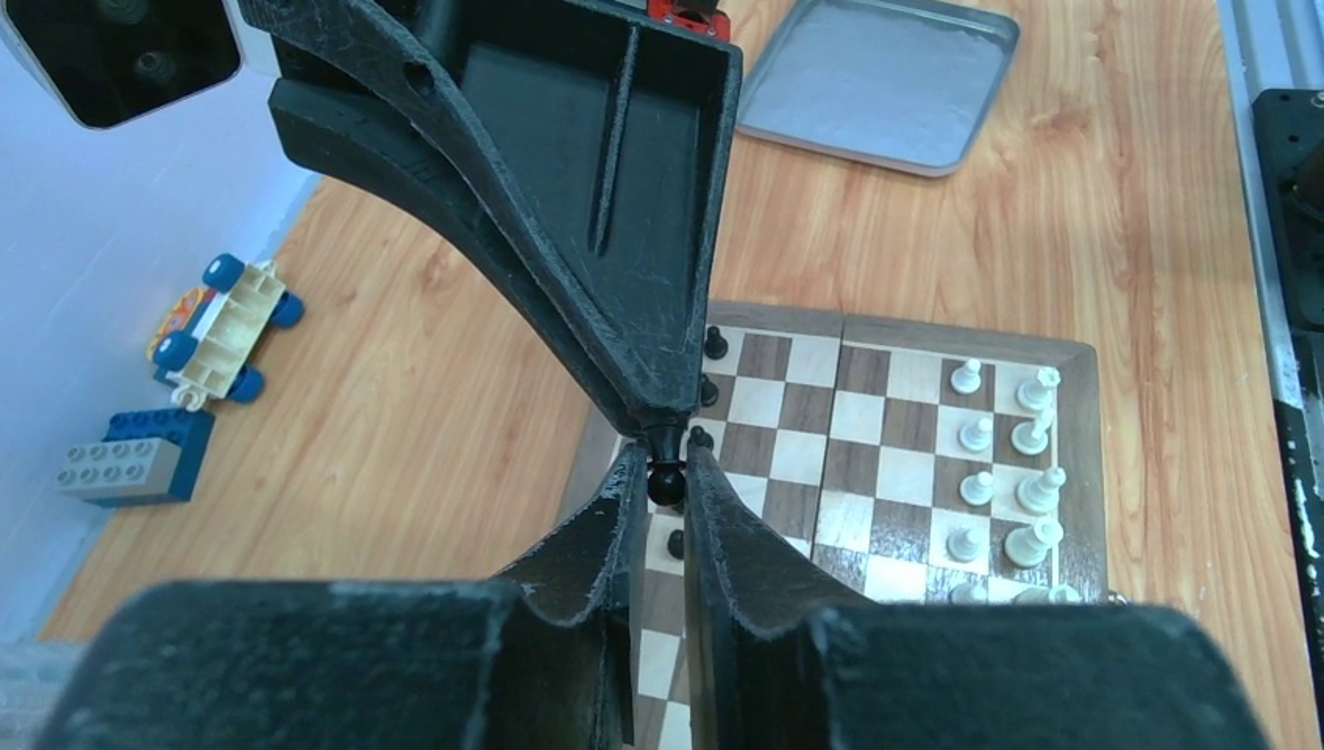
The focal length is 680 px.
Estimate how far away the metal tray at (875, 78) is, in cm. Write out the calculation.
True size ≈ 18.7 cm
Edges: (766, 50), (991, 101)
Apparent size = √((991 - 766)² + (101 - 50)²) = 231 px
Distance from the camera = focal length × true size / apparent size = 680 × 18.7 / 231 = 55.0 cm
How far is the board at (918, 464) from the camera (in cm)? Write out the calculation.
True size ≈ 20.7 cm
Edges: (713, 440), (1101, 487)
Apparent size = √((1101 - 713)² + (487 - 440)²) = 391 px
Distance from the camera = focal length × true size / apparent size = 680 × 20.7 / 391 = 36.0 cm
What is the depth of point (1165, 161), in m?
0.470
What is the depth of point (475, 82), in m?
0.143
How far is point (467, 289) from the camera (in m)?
0.504
